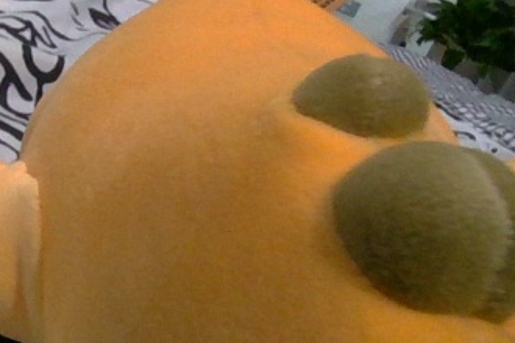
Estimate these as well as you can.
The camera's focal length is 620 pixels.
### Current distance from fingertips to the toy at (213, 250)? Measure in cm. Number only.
2.7

